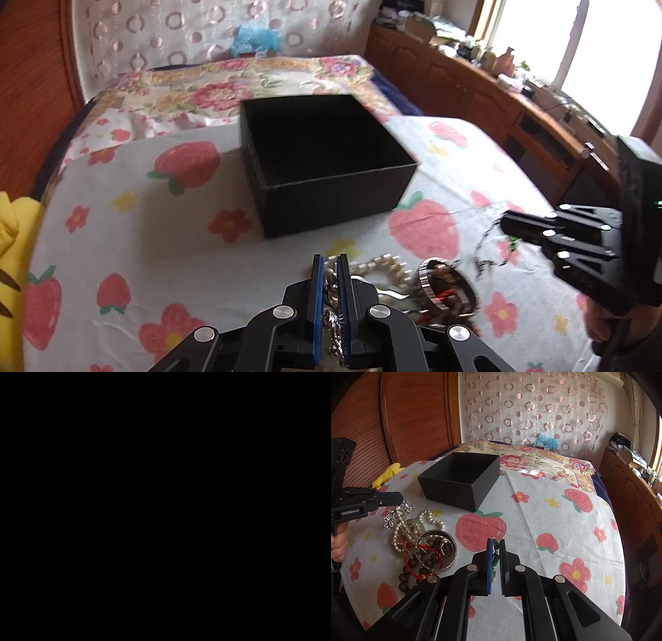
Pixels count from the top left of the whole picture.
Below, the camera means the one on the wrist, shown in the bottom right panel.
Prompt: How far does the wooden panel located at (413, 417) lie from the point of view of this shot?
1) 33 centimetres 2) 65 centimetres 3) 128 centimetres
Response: 2

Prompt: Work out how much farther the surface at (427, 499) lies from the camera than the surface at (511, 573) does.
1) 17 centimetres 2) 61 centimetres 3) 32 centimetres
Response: 1

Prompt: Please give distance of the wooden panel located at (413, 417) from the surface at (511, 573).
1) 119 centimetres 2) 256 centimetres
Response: 1

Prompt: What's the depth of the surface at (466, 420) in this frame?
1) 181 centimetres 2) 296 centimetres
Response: 1

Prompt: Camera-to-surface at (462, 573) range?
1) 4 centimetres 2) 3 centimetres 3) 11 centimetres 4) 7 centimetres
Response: 4

